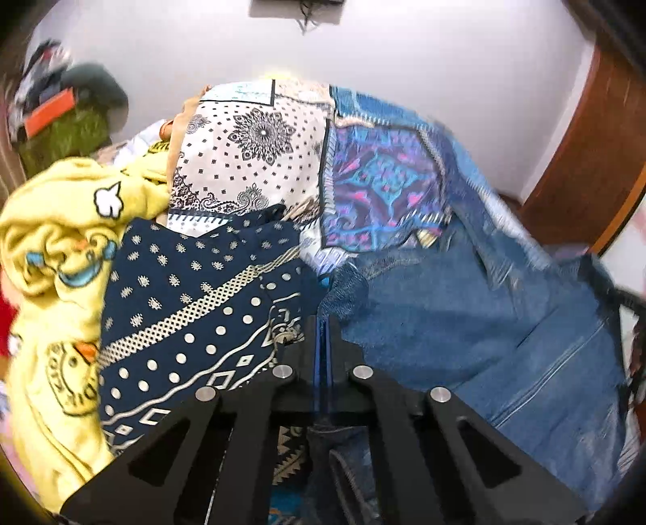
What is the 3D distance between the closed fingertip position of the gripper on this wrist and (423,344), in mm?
99

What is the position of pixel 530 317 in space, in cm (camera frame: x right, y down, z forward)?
(24.0, 6.6, 20.8)

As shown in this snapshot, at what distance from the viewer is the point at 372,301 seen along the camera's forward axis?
20.0 centimetres

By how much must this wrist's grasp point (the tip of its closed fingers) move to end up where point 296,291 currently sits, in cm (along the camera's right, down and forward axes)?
(-2.5, -0.6, 9.8)

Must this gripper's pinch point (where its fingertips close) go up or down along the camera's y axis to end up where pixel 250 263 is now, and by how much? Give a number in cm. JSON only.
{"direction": "up", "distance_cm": 3.2}

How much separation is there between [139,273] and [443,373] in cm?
27.2

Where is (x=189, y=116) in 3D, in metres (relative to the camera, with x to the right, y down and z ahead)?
(-0.206, -0.220, 0.292)

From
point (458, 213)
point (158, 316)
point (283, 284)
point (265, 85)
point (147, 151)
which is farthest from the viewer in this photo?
point (265, 85)

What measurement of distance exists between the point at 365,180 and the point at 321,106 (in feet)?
0.62

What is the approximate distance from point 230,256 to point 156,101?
1290 mm

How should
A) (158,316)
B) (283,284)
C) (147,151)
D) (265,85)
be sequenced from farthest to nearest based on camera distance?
(265,85)
(147,151)
(283,284)
(158,316)

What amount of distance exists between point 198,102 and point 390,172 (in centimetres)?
34.2

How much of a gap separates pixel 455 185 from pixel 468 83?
1215 mm

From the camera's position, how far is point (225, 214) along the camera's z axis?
30.6 centimetres

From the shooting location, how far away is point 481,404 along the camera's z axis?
0.496 feet

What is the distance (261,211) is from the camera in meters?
0.31

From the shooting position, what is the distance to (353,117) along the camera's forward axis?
0.43 m

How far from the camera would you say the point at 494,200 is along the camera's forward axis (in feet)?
1.66

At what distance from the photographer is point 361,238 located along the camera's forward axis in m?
0.31

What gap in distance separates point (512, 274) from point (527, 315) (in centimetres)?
5.2

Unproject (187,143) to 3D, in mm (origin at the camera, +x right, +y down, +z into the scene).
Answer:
(-185, -160, 275)

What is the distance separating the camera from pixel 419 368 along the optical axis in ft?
0.56

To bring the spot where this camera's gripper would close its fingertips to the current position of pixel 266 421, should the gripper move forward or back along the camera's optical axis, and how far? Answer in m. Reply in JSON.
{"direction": "back", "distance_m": 0.078}

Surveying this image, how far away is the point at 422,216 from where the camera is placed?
32.2cm

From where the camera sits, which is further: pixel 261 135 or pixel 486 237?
pixel 261 135

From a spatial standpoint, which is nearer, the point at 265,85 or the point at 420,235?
the point at 420,235
